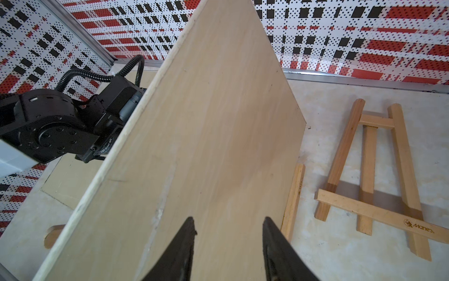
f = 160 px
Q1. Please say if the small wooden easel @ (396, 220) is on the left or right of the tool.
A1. right

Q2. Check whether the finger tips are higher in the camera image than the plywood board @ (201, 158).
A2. no

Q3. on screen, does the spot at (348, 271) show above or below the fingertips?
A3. below

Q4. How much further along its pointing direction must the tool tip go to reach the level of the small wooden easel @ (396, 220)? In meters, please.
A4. 0.119

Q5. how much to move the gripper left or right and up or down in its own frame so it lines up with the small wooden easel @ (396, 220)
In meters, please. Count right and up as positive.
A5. 0.287, -0.147

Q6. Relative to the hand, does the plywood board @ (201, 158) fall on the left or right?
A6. left

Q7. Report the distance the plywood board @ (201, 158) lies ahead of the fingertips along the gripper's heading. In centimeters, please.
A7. 6.3

